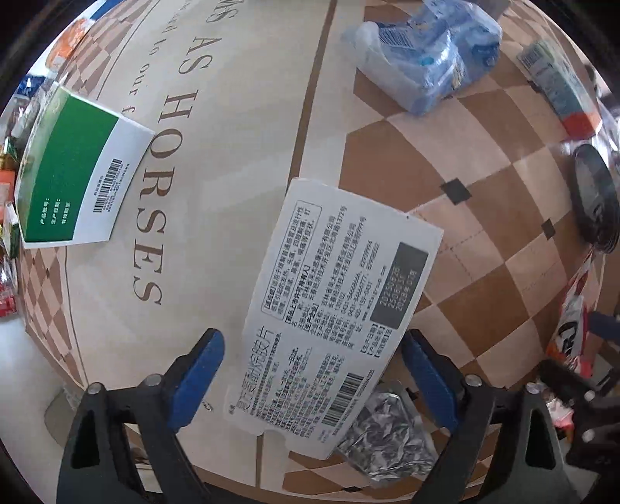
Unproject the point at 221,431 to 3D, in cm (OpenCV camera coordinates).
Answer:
(-5.3, 9.8, 10.6)

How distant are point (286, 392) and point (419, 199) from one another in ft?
0.314

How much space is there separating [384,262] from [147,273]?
11.2 cm

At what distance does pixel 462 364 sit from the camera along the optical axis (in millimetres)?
85

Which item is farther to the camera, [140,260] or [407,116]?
[140,260]

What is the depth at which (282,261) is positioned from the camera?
87 millimetres

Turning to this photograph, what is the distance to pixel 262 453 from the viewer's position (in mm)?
104

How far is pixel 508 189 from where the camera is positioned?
2.84 inches

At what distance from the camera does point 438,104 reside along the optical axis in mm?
72

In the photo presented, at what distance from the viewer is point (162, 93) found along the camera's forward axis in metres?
0.083

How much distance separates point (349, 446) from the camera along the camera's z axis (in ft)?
0.299

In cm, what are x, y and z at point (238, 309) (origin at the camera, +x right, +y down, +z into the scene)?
(-3.1, 1.9, 9.5)

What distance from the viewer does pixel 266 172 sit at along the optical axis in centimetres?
8.5

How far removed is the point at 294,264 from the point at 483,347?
0.093 metres

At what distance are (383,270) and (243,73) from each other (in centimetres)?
10.4

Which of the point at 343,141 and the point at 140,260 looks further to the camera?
the point at 140,260

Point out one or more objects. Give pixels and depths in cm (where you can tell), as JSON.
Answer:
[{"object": "crumpled foil blister pack", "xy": [387, 438]}, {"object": "blue tissue pack", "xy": [426, 54]}, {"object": "flattened white medicine box", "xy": [333, 310], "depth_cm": 8.6}, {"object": "green-and-white carton", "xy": [78, 170]}]
